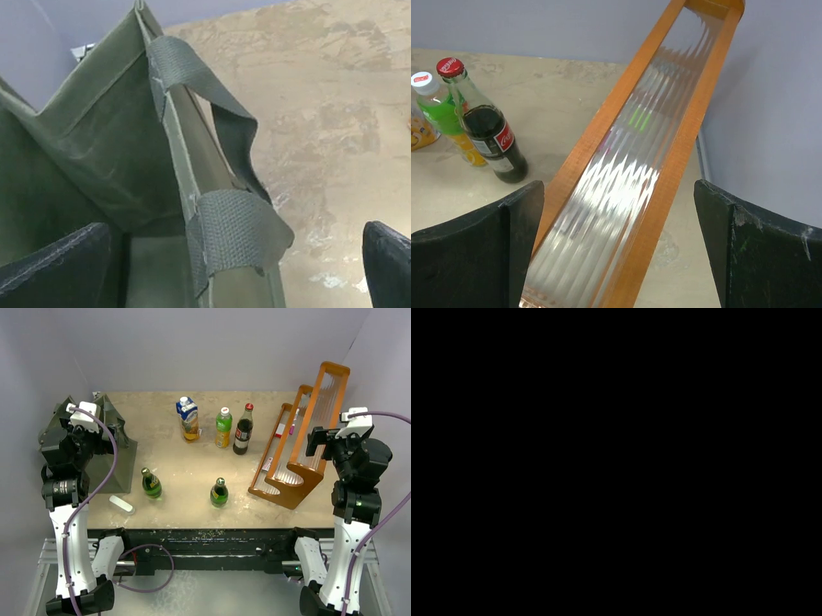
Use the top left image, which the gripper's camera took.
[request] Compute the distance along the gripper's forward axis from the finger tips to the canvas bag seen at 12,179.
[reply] 14.2 cm
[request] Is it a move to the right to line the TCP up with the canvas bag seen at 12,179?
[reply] no
